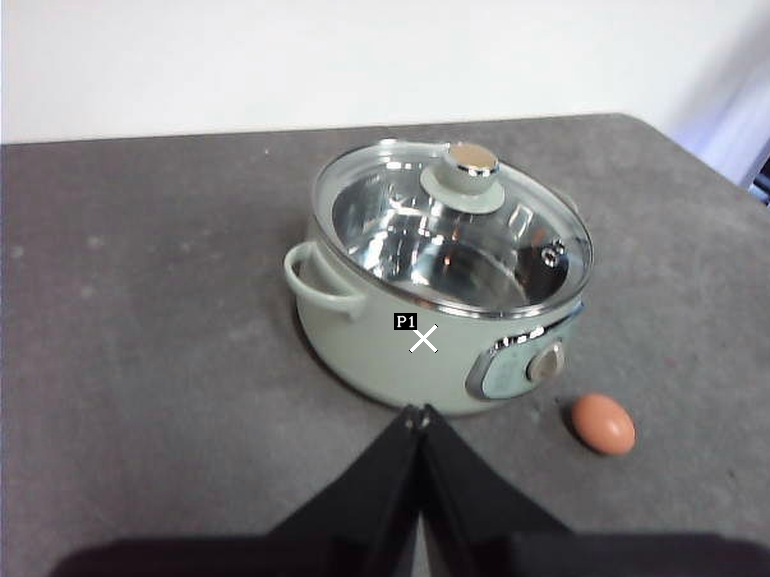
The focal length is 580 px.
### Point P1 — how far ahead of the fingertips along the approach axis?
264 millimetres.

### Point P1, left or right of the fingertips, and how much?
Right 4 millimetres.

